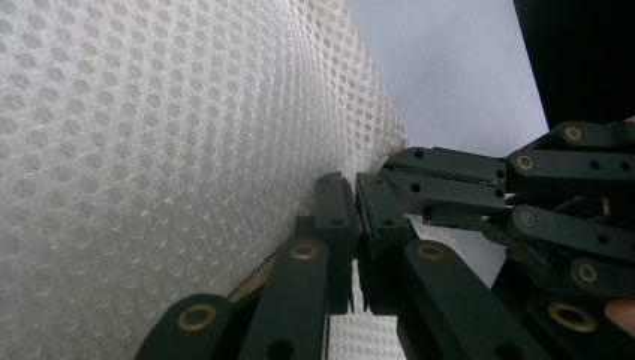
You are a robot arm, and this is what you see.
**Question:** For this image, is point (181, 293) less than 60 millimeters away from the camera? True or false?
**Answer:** false

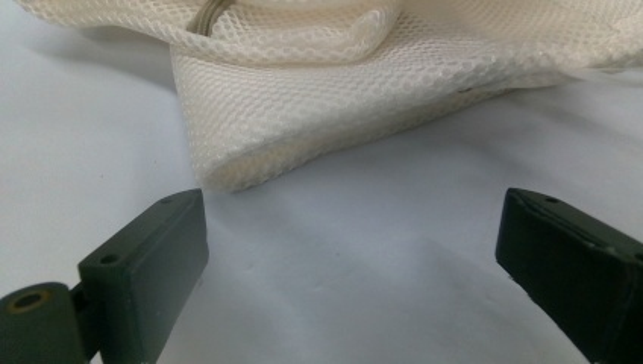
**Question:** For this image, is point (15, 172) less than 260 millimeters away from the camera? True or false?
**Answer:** true

